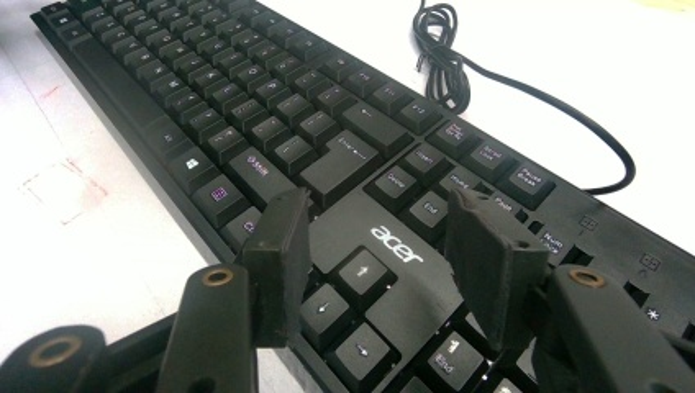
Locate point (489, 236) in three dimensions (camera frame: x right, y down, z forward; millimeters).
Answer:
(30, 9, 76)

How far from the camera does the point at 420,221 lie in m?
0.139

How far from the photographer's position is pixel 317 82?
19.0 cm

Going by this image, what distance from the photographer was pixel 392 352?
0.114 metres

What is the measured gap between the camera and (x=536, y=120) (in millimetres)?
202

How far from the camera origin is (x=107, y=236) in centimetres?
16.2

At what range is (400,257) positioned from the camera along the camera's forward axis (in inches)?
5.30

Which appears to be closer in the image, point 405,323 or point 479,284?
point 479,284

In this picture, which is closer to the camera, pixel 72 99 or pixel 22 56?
pixel 72 99

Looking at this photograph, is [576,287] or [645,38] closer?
[576,287]

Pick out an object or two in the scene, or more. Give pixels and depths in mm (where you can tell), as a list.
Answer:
- cable [446, 56]
- keyboard [246, 99]: 187 mm

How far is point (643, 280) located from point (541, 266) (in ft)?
0.282

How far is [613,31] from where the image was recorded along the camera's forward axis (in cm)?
25.9

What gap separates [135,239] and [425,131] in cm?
14.3

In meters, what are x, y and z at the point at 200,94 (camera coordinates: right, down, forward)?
(-0.081, -0.056, 0.196)

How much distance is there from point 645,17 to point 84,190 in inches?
15.63

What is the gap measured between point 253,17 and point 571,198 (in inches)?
8.51

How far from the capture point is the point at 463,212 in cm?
8.8
